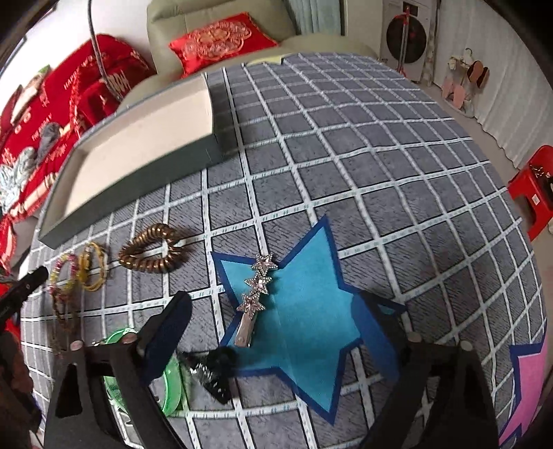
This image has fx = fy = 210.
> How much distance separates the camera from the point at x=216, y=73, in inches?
12.8 in
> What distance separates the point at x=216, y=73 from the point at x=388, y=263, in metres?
0.443 m
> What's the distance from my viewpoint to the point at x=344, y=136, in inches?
7.3 in
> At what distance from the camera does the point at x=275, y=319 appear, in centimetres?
12.4 cm
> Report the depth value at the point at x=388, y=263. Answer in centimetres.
12.9 cm
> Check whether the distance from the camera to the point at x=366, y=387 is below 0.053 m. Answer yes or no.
No
